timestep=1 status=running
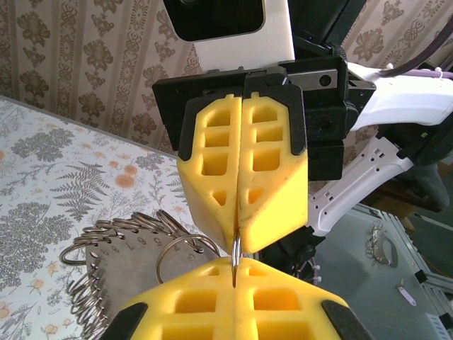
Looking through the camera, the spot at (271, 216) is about ninety-three millimetres away.
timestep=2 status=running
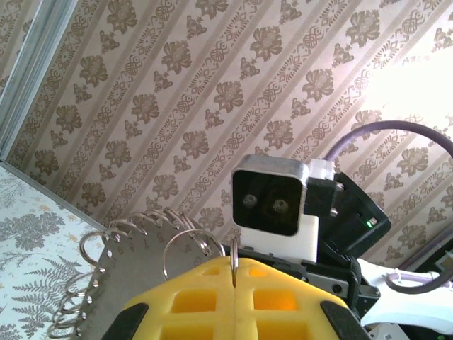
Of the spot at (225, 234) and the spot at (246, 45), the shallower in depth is the spot at (246, 45).
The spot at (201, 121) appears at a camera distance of six hundred thirty-four millimetres.
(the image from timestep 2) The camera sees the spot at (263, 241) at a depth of one hundred ninety-two millimetres.
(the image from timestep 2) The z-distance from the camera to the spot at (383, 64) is five hundred sixty-nine millimetres.
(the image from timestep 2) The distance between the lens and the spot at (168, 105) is six hundred twenty-nine millimetres.
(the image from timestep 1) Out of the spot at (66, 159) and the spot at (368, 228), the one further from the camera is the spot at (368, 228).
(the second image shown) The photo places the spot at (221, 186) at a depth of six hundred seventy-seven millimetres.
